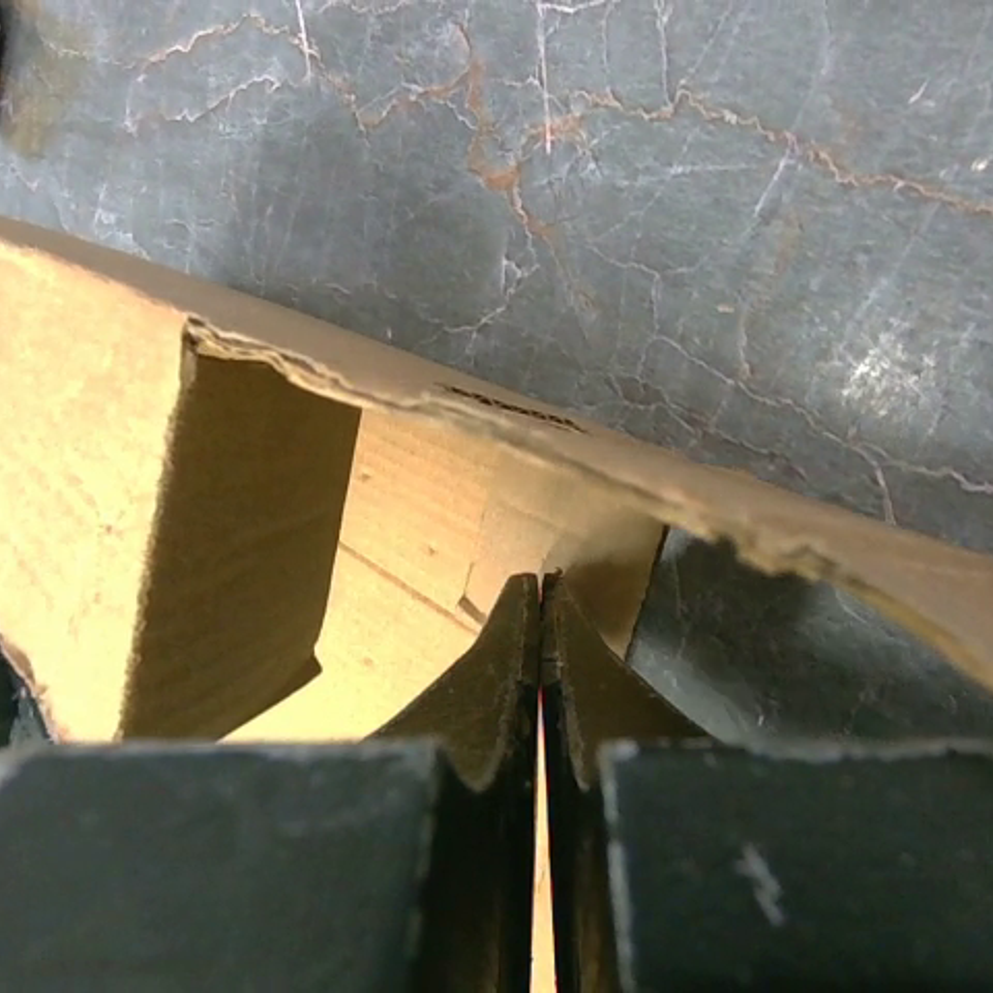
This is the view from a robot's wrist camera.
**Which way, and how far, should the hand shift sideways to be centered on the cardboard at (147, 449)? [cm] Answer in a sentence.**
The sideways correction needed to align the end effector with the cardboard at (147, 449) is 3.8 centimetres to the left.

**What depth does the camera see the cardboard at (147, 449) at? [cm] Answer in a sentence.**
The camera sees the cardboard at (147, 449) at a depth of 7.9 centimetres.

